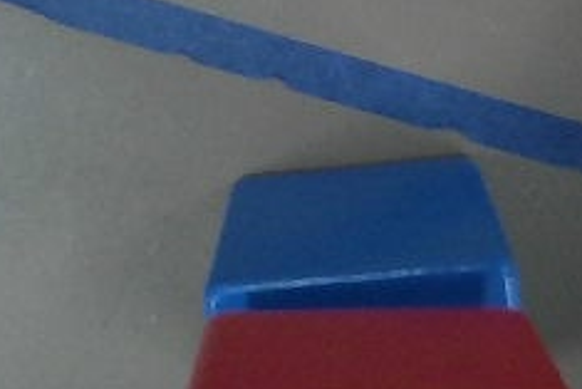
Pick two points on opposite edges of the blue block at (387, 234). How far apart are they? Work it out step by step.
True size ~ 4.8 cm
Edge pixels: (222, 237), (502, 232)
Size in pixels = sqrt((502 - 222)**2 + (237 - 232)**2) = 280 px
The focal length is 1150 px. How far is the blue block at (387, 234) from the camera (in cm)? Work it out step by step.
Distance = focal length * true size / size in pixels = 1150 * 4.8 / 280 = 19.7 cm
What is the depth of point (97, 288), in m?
0.235
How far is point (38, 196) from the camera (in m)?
0.230
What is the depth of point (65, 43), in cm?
22.1
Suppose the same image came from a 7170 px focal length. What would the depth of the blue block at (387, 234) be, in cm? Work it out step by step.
Distance = focal length * true size / size in pixels = 7170 * 4.8 / 280 = 122.9 cm
